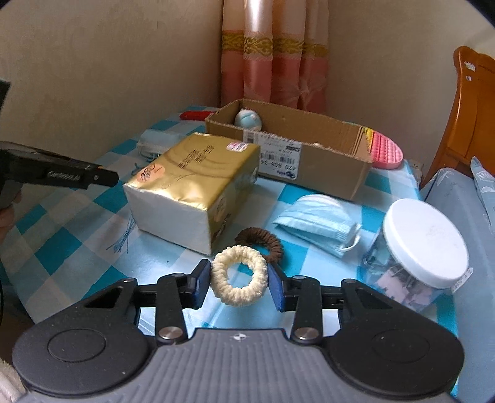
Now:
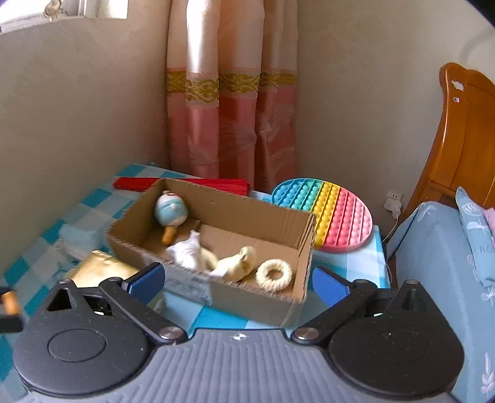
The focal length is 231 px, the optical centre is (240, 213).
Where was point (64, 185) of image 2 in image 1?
[136, 110]
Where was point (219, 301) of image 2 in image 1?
[304, 171]
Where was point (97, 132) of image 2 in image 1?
[167, 71]
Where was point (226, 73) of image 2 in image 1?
[275, 37]
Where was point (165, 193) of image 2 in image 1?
[242, 109]
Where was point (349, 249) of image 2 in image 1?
[388, 166]
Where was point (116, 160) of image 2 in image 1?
[179, 99]
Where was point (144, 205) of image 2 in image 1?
[228, 113]
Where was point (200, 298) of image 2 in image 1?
[286, 173]
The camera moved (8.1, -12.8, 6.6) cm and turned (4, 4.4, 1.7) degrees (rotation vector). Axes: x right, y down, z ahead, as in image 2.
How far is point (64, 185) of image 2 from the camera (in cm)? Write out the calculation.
Same point in image 1: (136, 110)
Lens distortion: too large to triangulate
Estimated depth ≈ 34.4 cm
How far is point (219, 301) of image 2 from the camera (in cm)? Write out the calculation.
Same point in image 1: (304, 171)
Lens distortion: too large to triangulate
Estimated depth ≈ 23.2 cm
